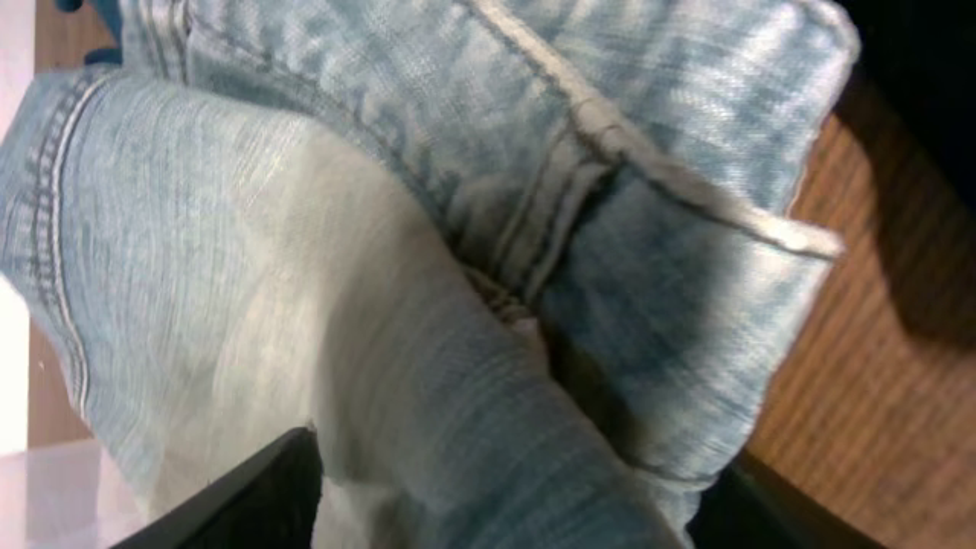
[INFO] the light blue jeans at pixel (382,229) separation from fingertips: 5cm.
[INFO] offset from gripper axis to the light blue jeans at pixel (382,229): Left: 2cm and up: 4cm.
